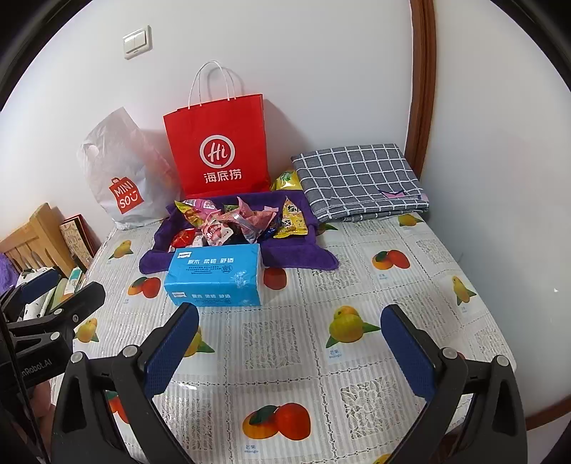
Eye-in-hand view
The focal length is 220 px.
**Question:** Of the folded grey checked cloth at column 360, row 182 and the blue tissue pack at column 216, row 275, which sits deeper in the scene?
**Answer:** It's the folded grey checked cloth.

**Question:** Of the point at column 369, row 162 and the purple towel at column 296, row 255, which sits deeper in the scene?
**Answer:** It's the point at column 369, row 162.

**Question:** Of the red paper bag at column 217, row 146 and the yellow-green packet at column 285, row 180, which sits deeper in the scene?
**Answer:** It's the yellow-green packet.

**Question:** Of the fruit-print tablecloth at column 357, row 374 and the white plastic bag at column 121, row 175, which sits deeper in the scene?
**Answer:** It's the white plastic bag.

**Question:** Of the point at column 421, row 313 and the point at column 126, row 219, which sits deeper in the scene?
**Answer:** It's the point at column 126, row 219.

